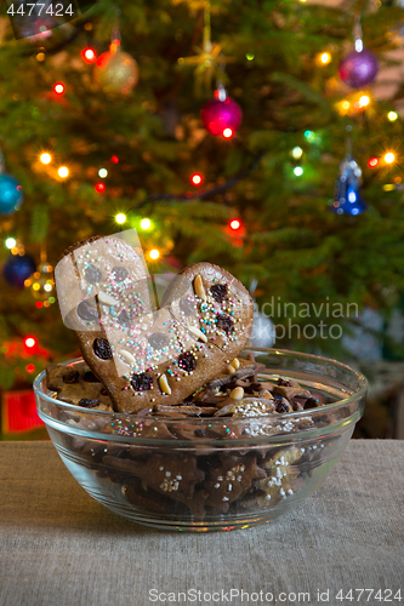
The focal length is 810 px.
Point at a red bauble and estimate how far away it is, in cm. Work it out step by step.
Pixel: (222, 116)
Endpoints: (202, 118), (242, 115)
Apparent size = √((242 - 202)² + (118 - 115)²) = 40 px
Physical size ≈ 5.1 cm
Distance from the camera = focal length × physical size / apparent size = 810 × 5.1 / 40 = 103.3 cm
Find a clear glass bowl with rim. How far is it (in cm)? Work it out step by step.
Pixel: (211, 450)
Endpoints: (70, 472), (352, 430)
Apparent size = √((352 - 70)² + (472 - 430)²) = 285 px
Physical size ≈ 18.7 cm
Distance from the camera = focal length × physical size / apparent size = 810 × 18.7 / 285 = 53.1 cm
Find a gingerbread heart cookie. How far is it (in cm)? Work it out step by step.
Pixel: (147, 333)
Endpoints: (57, 285), (234, 355)
Apparent size = √((234 - 57)² + (355 - 285)²) = 190 px
Physical size ≈ 13.8 cm
Distance from the camera = focal length × physical size / apparent size = 810 × 13.8 / 190 = 58.8 cm
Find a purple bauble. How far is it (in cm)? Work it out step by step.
Pixel: (359, 68)
Endpoints: (343, 80), (375, 55)
Apparent size = √((375 - 343)² + (80 - 55)²) = 41 px
Physical size ≈ 5.0 cm
Distance from the camera = focal length × physical size / apparent size = 810 × 5.0 / 41 = 98.8 cm
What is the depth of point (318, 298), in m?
1.140
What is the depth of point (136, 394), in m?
0.574
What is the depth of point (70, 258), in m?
0.579
